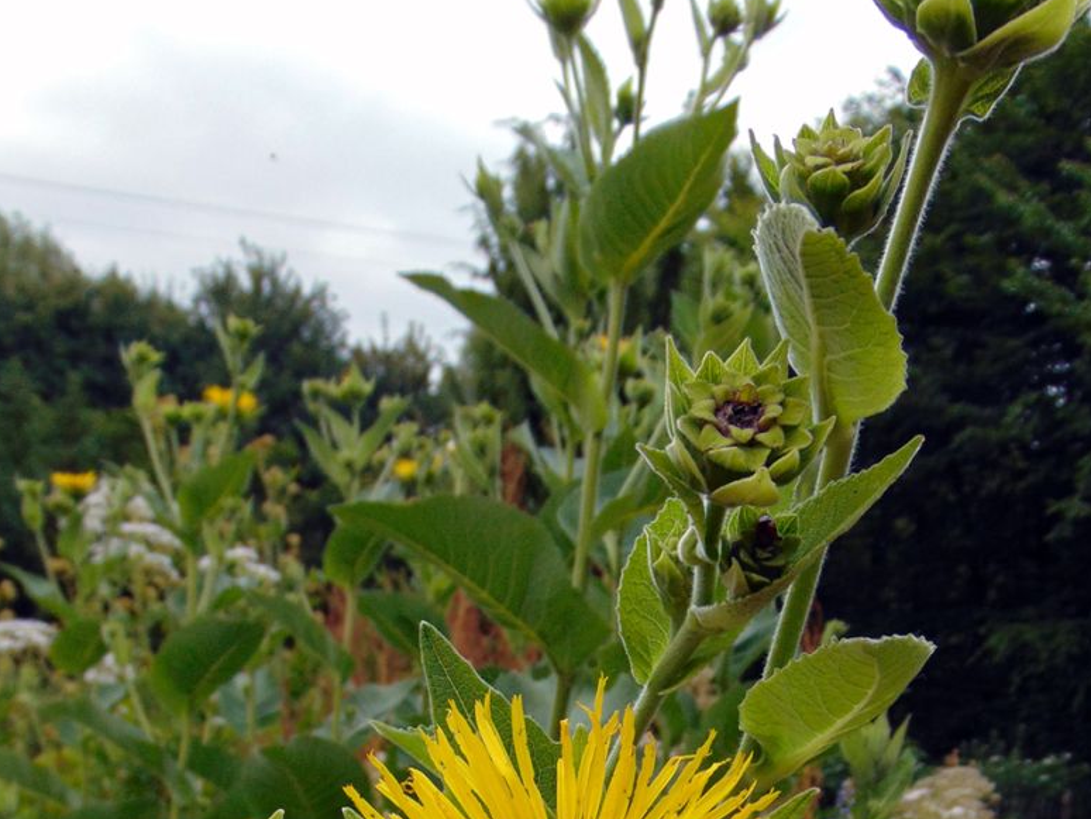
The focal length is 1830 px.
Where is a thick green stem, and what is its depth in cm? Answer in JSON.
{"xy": [598, 441], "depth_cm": 52.1}
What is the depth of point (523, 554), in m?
0.462
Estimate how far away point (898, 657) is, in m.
0.259
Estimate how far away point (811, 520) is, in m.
0.258
